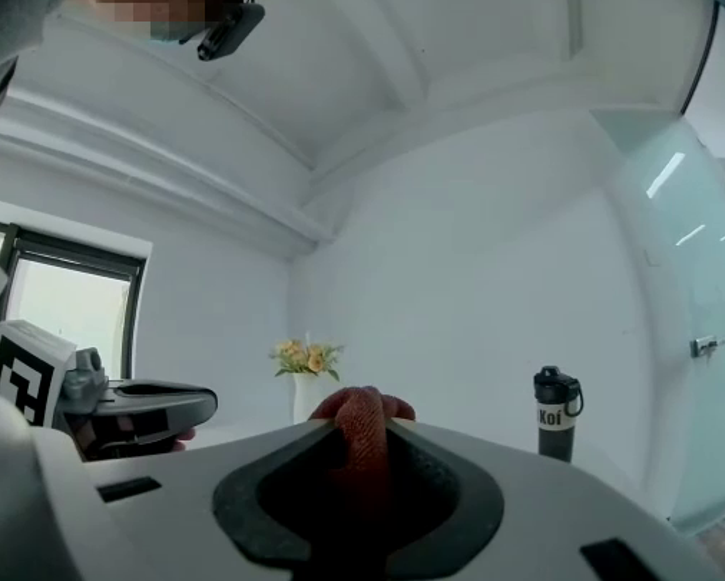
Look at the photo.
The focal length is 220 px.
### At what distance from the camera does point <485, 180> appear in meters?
1.068

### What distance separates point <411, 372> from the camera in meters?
1.080

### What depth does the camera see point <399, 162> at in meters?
1.460

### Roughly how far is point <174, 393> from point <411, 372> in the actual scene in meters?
1.095

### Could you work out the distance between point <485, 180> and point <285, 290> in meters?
1.634

